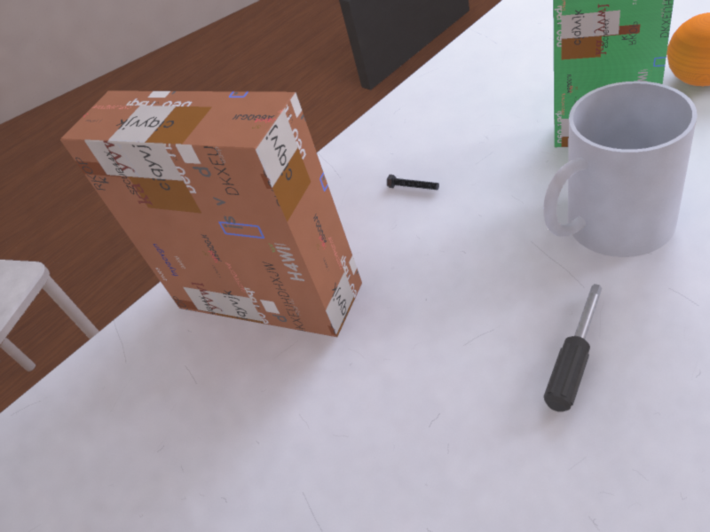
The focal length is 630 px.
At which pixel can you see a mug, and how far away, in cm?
(621, 182), 46.4 cm

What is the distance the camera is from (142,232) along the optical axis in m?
0.52

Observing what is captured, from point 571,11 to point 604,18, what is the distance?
28 mm

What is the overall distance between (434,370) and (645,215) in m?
0.20

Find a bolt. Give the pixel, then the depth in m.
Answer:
(409, 183), 0.634 m

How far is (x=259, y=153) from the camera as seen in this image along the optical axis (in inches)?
15.54

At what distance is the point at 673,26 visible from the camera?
2.371 ft

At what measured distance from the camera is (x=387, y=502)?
429mm

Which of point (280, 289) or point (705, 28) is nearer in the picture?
point (280, 289)

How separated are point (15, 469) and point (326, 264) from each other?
31.1 cm

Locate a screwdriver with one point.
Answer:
(571, 360)

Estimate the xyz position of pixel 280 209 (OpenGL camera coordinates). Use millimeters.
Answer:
(-51, 38, -427)

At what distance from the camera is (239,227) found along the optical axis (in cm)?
46.1

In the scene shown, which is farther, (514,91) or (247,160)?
(514,91)

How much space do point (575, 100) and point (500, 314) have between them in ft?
0.74

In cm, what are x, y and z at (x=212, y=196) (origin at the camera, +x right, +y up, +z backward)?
(-10.1, 4.9, -44.4)

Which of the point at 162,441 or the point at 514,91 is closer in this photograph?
the point at 162,441

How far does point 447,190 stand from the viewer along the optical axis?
0.63m

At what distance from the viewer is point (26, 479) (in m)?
0.51

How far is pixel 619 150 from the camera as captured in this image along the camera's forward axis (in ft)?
1.47

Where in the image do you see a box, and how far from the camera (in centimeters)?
[223,202], 44.5 centimeters
